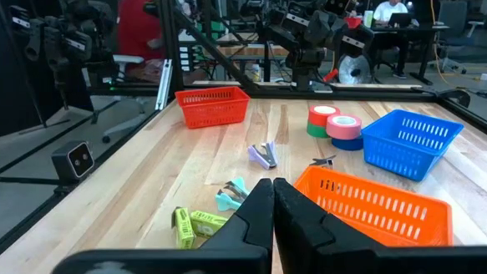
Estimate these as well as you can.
> What's the planar correction from the current tool axis to the teal staple remover?
[a] 4 cm to the left, 13 cm up
[b] 4 cm to the right, 13 cm up
[c] 4 cm to the left, 13 cm down
[d] 4 cm to the right, 13 cm down
c
> From the tips of the fingers, how far forward along the approach axis is the teal staple remover?
[a] 10 cm
[b] 88 cm
[c] 43 cm
[d] 21 cm
d
> Would the gripper still be short of the orange tray located at x=402, y=218 after advancing 20 cm in the direction it points?
[a] No
[b] Yes
a
